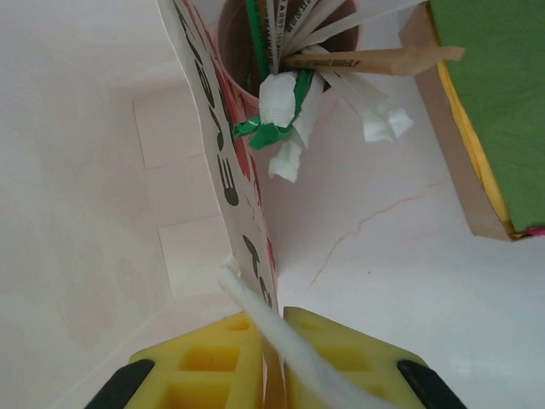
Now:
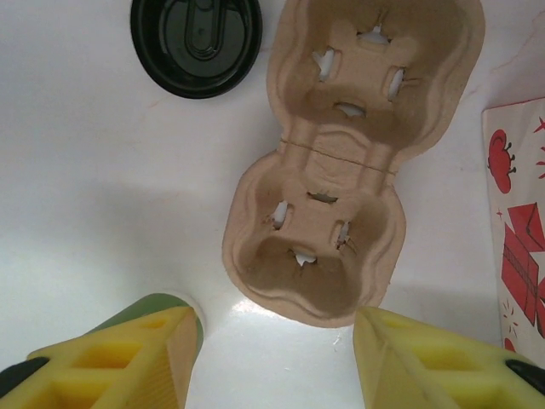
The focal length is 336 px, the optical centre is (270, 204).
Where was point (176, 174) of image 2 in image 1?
out of view
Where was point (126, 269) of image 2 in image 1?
out of view
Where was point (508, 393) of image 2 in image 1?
on the gripper
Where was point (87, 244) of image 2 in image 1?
out of view
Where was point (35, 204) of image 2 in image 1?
out of view
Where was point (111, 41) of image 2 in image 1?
out of view
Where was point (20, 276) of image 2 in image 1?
out of view
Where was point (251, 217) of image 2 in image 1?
out of view
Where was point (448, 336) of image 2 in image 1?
on the gripper
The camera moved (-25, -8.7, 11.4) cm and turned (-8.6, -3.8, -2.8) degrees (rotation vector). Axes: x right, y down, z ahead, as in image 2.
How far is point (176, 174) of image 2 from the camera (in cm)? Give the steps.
In image 1: out of view, so can't triangulate
Estimated depth ≈ 26.2 cm
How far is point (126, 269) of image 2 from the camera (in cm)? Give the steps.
In image 1: out of view, so can't triangulate
Estimated depth ≈ 28.5 cm
